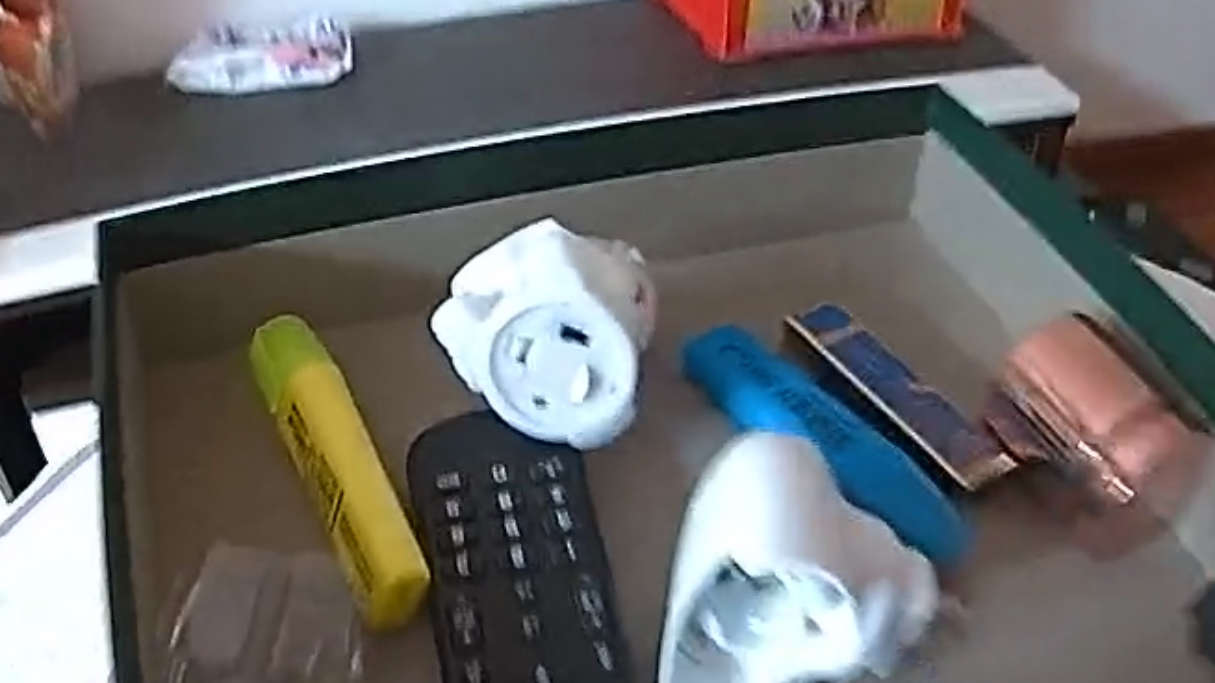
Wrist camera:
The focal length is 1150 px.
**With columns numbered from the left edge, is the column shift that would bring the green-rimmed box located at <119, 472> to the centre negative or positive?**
positive

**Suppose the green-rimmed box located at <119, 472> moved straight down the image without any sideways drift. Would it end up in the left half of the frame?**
yes

